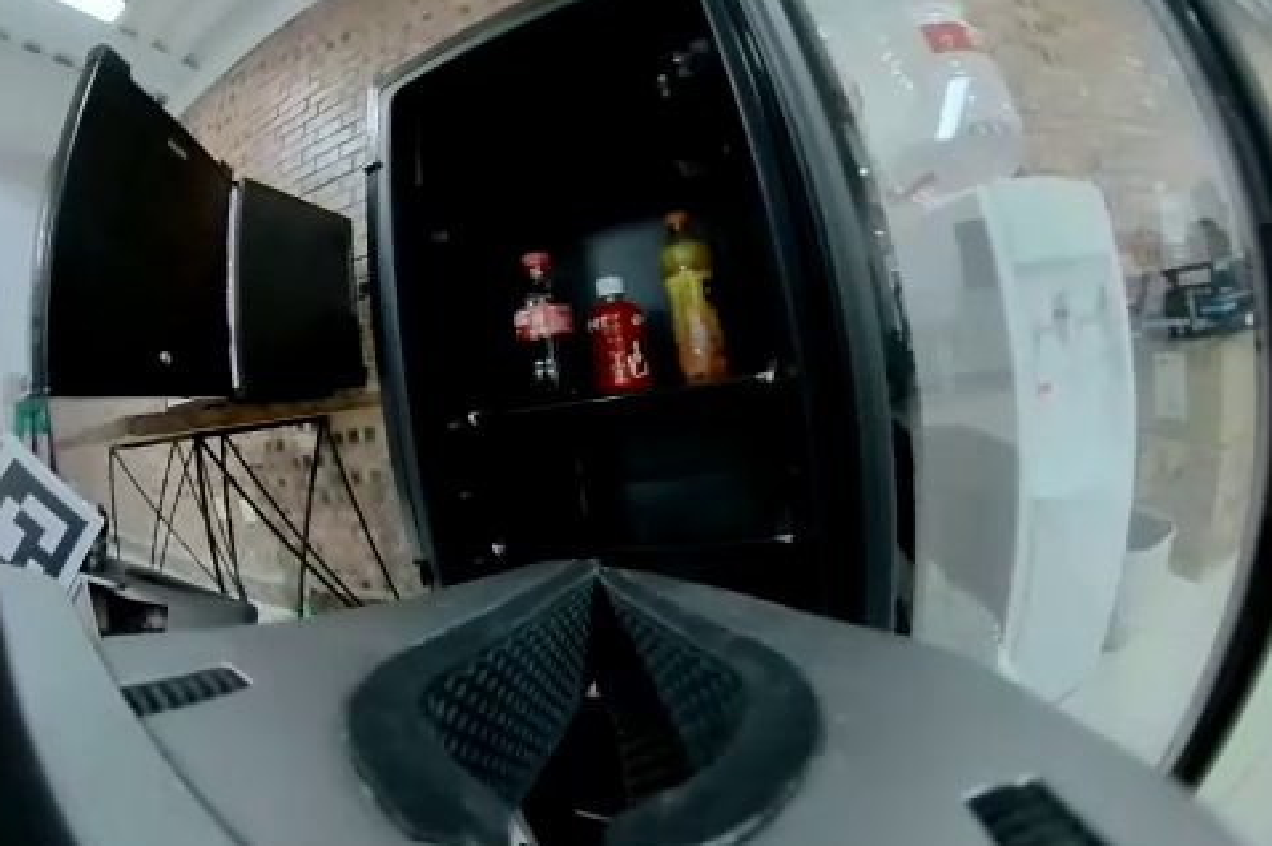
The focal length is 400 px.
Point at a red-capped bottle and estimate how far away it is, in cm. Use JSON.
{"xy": [541, 323], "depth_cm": 41.1}
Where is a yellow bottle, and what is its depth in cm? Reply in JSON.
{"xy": [701, 341], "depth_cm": 48.9}
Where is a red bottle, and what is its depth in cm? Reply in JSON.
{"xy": [618, 323], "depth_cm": 47.0}
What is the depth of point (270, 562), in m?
1.24
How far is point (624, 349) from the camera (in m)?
0.47
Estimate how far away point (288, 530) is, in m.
1.19
